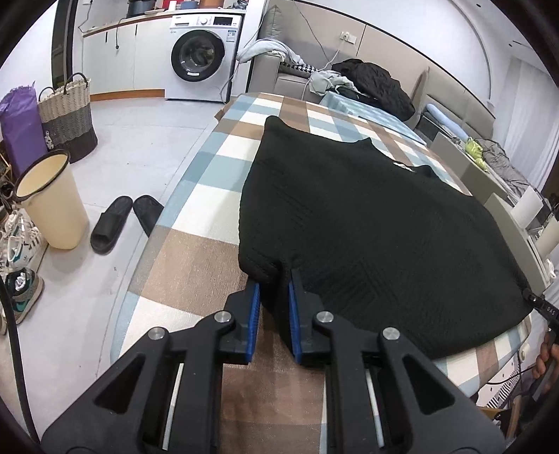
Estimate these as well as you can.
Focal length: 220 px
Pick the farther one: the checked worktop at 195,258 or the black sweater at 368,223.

The black sweater

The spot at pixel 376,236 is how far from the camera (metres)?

Approx. 0.210m

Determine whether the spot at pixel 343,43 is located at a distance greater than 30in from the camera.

Yes

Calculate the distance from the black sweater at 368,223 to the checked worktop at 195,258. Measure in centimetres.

Approx. 17.2cm

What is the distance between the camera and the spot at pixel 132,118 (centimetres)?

Approx. 139.2cm

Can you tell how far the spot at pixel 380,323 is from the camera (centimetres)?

Approx. 14.6cm

